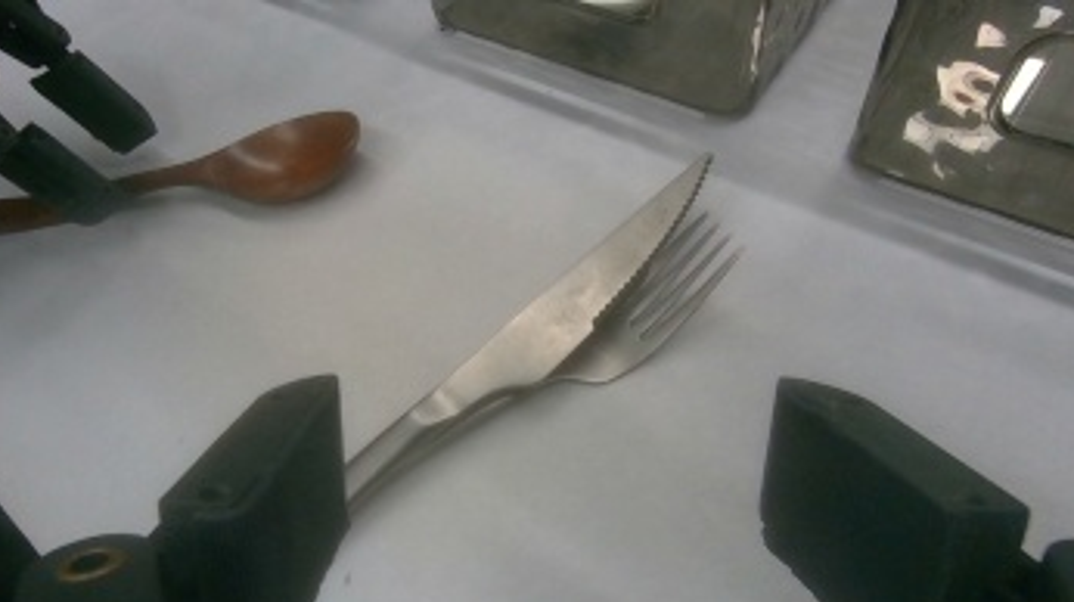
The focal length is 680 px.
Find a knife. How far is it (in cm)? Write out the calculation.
Position in the image: (519, 358)
Edges: (517, 318), (558, 365)
Span in pixels = √((558 - 517)² + (365 - 318)²) = 62 px
Actual span ≈ 1.9 cm
Depth = focal length × actual span / span in pixels = 680 × 1.9 / 62 = 20.8 cm
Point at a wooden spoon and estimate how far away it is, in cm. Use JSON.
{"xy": [287, 162], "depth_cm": 26.1}
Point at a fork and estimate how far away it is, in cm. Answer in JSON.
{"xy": [693, 262], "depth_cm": 22.4}
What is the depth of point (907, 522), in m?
0.07
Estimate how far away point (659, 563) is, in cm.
18.2
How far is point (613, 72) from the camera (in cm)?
26.4
